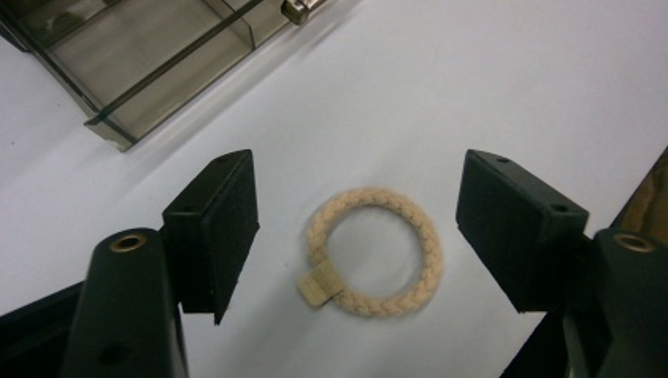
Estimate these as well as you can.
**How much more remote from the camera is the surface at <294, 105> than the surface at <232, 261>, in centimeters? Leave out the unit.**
8.2

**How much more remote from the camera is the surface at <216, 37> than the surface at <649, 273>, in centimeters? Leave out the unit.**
8.5

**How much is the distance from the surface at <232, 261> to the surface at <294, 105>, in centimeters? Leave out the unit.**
10.1

